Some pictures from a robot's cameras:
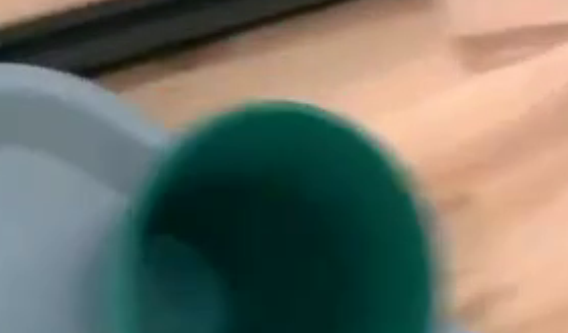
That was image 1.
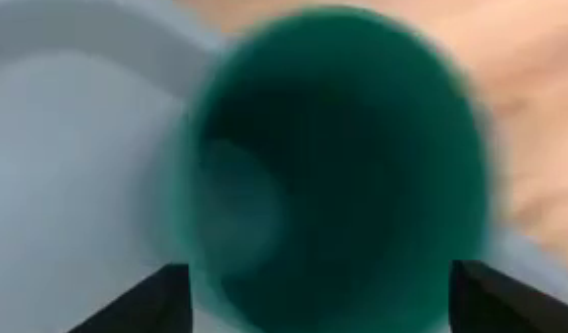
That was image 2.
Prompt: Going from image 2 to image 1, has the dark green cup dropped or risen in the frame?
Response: dropped

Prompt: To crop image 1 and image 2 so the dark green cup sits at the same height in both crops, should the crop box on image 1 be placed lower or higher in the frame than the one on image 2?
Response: lower

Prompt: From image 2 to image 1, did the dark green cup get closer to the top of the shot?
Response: no

